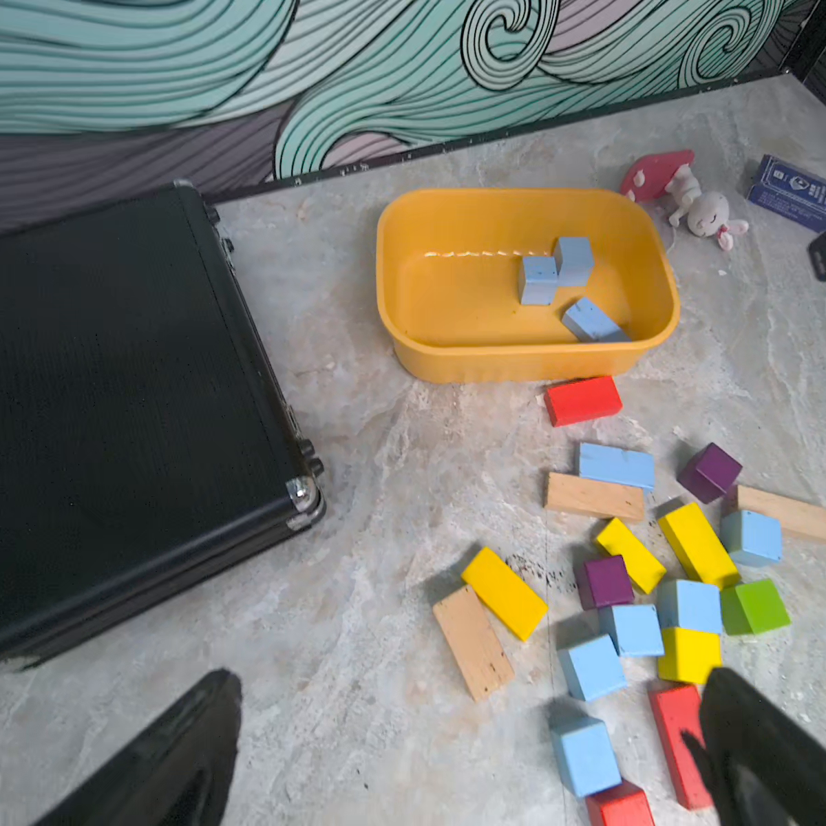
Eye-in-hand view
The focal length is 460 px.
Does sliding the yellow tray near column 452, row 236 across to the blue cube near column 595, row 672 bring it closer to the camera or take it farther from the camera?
closer
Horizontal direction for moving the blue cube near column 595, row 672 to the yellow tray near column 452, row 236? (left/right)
left
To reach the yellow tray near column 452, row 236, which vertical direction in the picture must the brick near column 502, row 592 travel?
up
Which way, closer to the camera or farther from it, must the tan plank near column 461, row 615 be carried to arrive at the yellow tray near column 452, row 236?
farther
